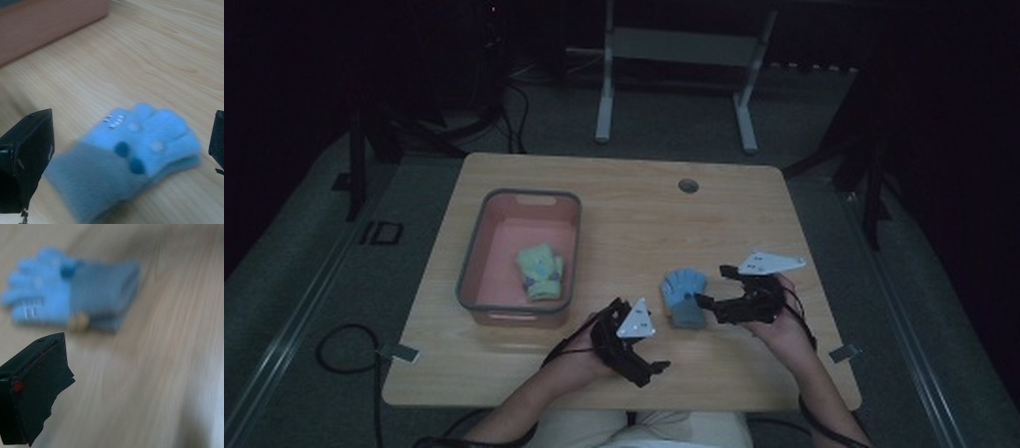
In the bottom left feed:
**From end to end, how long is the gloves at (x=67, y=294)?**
about 5.2 inches

